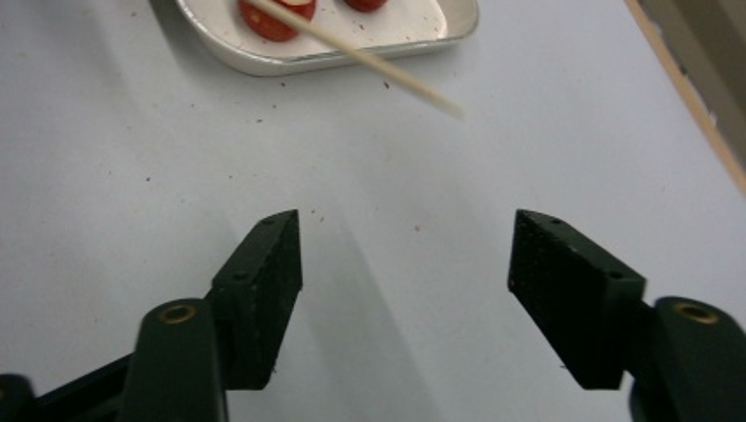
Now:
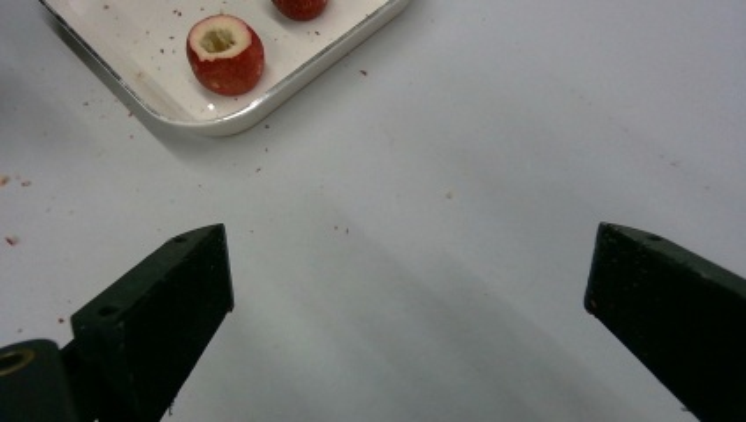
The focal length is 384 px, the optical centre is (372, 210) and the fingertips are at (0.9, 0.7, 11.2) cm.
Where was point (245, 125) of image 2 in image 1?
[263, 72]
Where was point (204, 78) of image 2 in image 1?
[248, 5]
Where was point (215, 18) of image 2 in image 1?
out of view
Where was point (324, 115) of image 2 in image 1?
[337, 103]
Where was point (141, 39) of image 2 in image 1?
out of view
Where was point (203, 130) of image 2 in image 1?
[220, 52]
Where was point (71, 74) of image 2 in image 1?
out of view
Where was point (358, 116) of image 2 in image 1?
[366, 121]
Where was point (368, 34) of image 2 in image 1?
[405, 56]
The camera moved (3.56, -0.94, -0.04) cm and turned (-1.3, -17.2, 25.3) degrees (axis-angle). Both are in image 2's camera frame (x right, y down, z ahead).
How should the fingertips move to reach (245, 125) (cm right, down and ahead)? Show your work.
In image 1: (263, 72)
Lens distortion: small
Without the rotation = (263, 72) rotated by (1.3, 17.2, -25.3) degrees = (330, 103)
Disparity in x = 330 - 245 = 85 px
Pixels from centre = 330 - 372 = -42 px
Depth = (focal length × move right - pixels from centre × move ahead) / disparity = (384 × 3.56 - (-42) × (-0.04)) / 85 = (1367.04 - 1.68) / 85 = 1365.36 / 85 = 16.1 cm
Right of the camera = (x - centre x) × depth / focal length = (245 - 372) × 16.1 / 384 = -5.3 cm
Down from the camera = (y - centre y) × depth / focal length = (125 - 210) × 16.1 / 384 = -3.6 cm
From the fingertips = (right, down, depth) - fingertips = (-5.3, -3.6, 16.1) - (0.9, 0.7, 11.2) = (-6.2, -4.3, 4.9) cm
Would the fingertips close on that exact spot? no
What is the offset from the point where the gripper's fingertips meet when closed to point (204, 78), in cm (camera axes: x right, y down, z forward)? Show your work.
In image 1: (248, 5)
Lens distortion: small
Without the rotation = (248, 5) rotated by (1.3, 17.2, -25.3) degrees = (292, 54)
Disparity in x = 292 - 204 = 88 px
Pixels from centre = 292 - 372 = -80 px
Depth = (focal length × move right - pixels from centre × move ahead) / disparity = (384 × 3.56 - (-80) × (-0.04)) / 88 = (1367.04 - 3.2) / 88 = 1363.84 / 88 = 15.5 cm
Right of the camera = (x - centre x) × depth / focal length = (204 - 372) × 15.5 / 384 = -6.8 cm
Down from the camera = (y - centre y) × depth / focal length = (78 - 210) × 15.5 / 384 = -5.3 cm
From the fingertips = (right, down, depth) - fingertips = (-6.8, -5.3, 15.5) - (0.9, 0.7, 11.2) = (-7.7, -6.0, 4.3) cm
Would the fingertips close on that exact spot? no
